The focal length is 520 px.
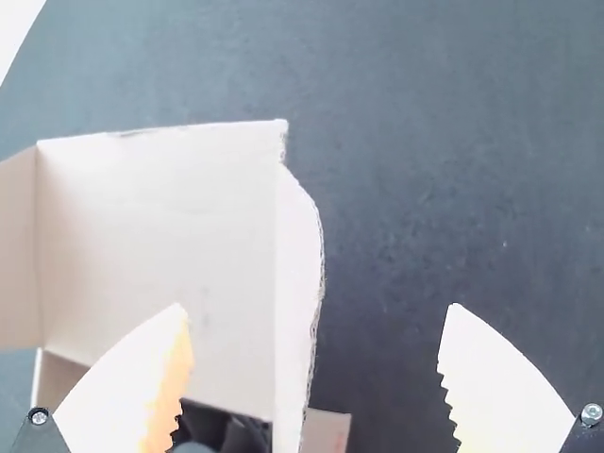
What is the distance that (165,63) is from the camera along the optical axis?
431 mm

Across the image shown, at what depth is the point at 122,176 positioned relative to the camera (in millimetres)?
236

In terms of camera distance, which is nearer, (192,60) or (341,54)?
(341,54)

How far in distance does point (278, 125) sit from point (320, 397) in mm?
167

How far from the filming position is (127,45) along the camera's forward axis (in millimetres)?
463

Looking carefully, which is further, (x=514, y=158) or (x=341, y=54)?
(x=341, y=54)

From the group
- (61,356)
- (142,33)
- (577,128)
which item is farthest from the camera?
(142,33)

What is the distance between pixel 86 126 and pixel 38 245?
0.735 ft

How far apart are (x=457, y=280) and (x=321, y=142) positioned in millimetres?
132

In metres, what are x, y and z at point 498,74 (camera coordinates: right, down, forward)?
(0.130, -0.112, 0.318)

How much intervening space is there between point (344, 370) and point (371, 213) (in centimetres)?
9.7

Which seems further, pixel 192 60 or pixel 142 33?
pixel 142 33

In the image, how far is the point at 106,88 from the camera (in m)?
0.454

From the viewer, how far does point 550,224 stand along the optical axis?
0.278 metres

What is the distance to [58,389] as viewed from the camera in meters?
0.281

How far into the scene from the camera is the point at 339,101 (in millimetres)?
354

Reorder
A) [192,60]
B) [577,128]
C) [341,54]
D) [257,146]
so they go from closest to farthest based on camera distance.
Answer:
[257,146] → [577,128] → [341,54] → [192,60]

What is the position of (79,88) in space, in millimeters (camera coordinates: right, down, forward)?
(-238, -155, 472)

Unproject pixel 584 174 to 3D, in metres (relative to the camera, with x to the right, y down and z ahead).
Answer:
(0.171, -0.039, 0.278)

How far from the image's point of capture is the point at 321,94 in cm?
36.1

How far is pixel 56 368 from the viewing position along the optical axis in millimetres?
281

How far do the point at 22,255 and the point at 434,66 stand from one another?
0.294 meters
